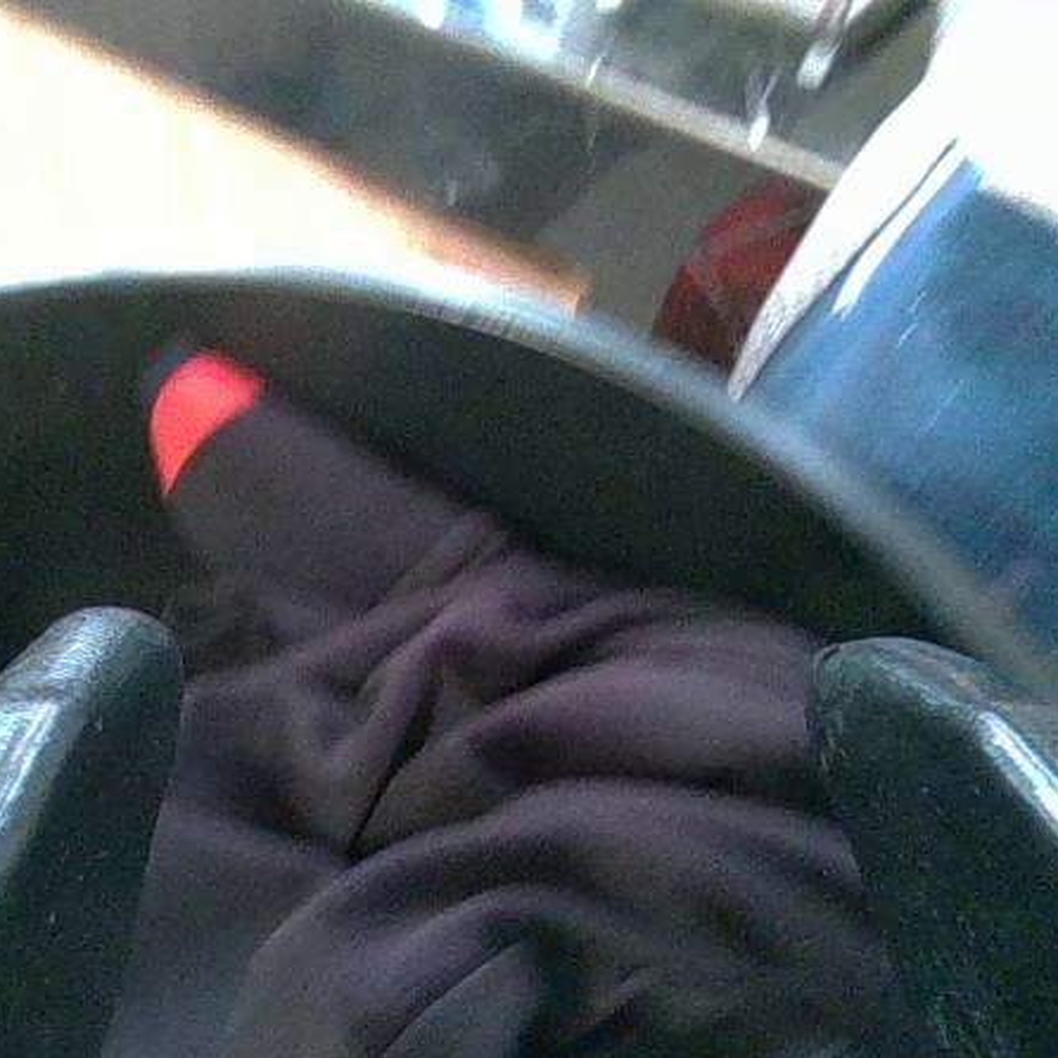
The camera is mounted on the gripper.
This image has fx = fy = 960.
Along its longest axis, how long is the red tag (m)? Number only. 0.029
